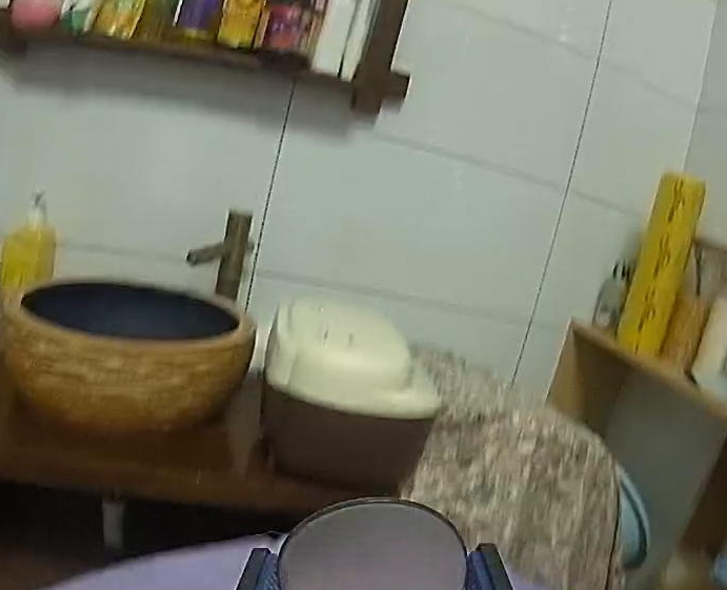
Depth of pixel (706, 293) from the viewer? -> 114.3 centimeters from the camera.
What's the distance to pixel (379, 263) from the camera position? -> About 124.7 centimeters.
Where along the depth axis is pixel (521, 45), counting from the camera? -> It's roughly 121.0 centimeters from the lens.
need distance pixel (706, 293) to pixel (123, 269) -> Approximately 110.6 centimeters.
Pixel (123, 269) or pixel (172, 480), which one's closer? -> It looks like pixel (172, 480) is nearer.
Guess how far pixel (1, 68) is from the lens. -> 99.3 centimeters.
